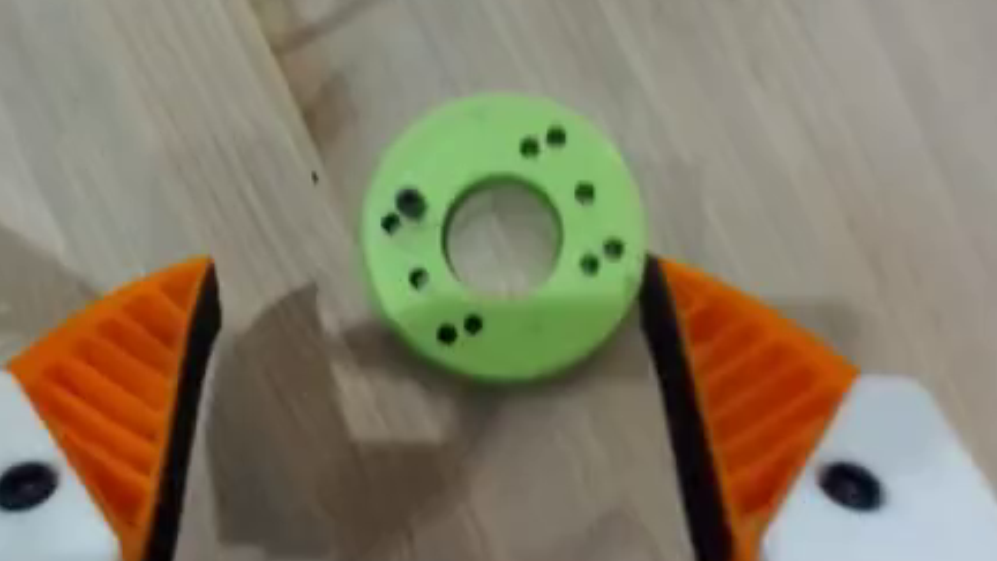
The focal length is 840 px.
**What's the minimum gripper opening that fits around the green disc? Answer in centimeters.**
8.7

